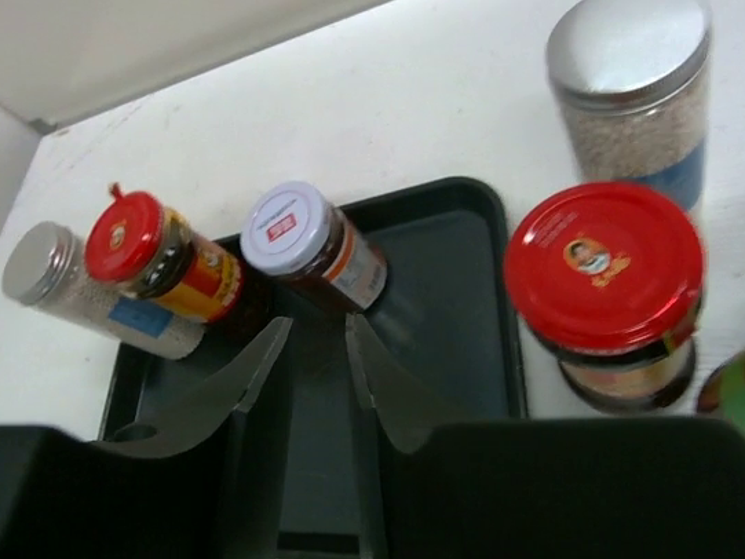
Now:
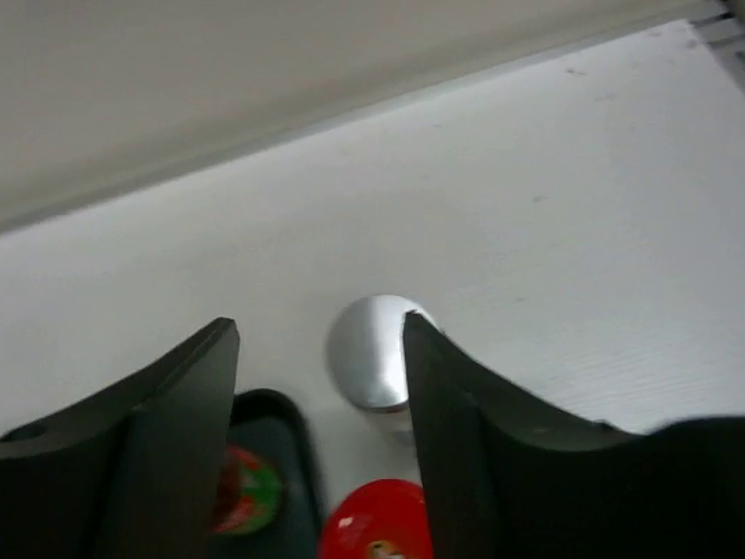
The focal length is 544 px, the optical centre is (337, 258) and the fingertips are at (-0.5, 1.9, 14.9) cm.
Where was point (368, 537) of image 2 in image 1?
[565, 236]
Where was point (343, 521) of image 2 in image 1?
[529, 236]
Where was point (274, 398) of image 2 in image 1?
[467, 185]
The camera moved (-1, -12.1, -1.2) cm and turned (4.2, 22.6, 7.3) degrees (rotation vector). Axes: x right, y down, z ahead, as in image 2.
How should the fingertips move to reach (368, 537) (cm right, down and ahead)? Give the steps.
Same point in image 1: (565, 236)
Lens distortion: small
With the camera's turn undone = (565, 236) rotated by (-4.2, -22.6, -7.3) degrees = (337, 263)
Parallax in y = 263 - 537 = -274 px
Pixels from centre = 263 - 258 = 5 px
Depth = (focal length · move down - pixels from centre · move ahead) / parallax = (544 · (-12.1) - 5 · (-1.2)) / (-274) = (-6582.4 - (-6)) / (-274) = -6576.4 / (-274) = 24.0 cm
Right of the camera ≈ 1.4 cm
Down from the camera ≈ 12.5 cm
From the fingertips = (right, down, depth) - fingertips = (1.4, 12.5, 24.0) - (-0.5, 1.9, 14.9) = (1.9, 10.6, 9.1) cm
Is that point where the fingertips would close? no
